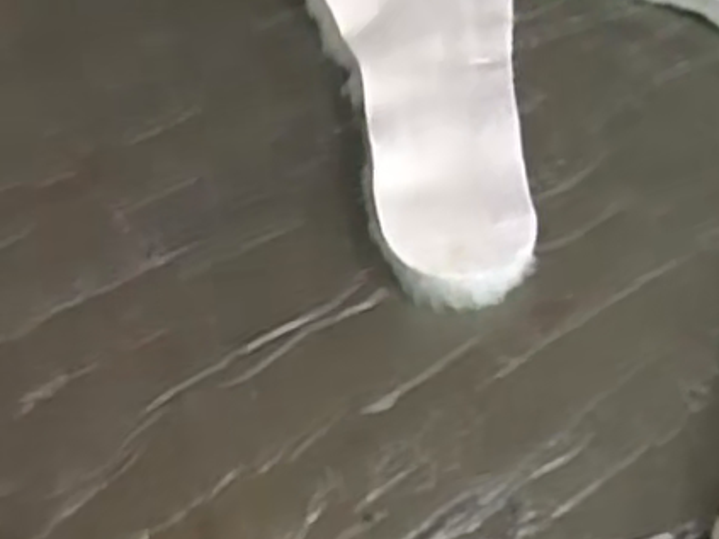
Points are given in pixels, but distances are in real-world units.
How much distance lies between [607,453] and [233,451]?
5.37 inches

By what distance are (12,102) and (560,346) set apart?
0.898ft

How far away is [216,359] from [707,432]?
0.19 meters

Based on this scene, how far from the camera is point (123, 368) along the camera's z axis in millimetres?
408

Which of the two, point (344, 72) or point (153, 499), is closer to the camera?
point (153, 499)

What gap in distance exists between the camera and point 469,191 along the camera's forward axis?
444 millimetres

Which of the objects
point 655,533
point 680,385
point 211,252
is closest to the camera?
point 655,533

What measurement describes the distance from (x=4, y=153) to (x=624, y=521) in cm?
30.6

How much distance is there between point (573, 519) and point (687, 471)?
47mm

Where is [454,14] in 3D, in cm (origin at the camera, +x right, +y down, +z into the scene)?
(4.5, -12.0, 51.0)

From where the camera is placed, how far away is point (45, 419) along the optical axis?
0.39 meters

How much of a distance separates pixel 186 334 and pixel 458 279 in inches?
4.25

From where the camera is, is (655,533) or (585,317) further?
(585,317)

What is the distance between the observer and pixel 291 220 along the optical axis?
457 mm

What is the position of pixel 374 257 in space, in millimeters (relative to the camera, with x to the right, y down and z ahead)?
(6, -5, 440)

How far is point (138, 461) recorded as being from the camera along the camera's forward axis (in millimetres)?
382

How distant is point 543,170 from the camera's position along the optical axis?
0.47 m

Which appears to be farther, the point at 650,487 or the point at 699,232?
the point at 699,232

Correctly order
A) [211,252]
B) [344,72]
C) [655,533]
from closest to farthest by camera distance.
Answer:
[655,533] < [211,252] < [344,72]

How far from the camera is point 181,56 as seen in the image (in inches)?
20.55

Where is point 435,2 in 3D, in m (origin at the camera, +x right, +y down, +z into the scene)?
(0.037, -0.127, 0.514)

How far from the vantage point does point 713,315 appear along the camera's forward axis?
0.43m

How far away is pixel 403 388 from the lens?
1.325 ft
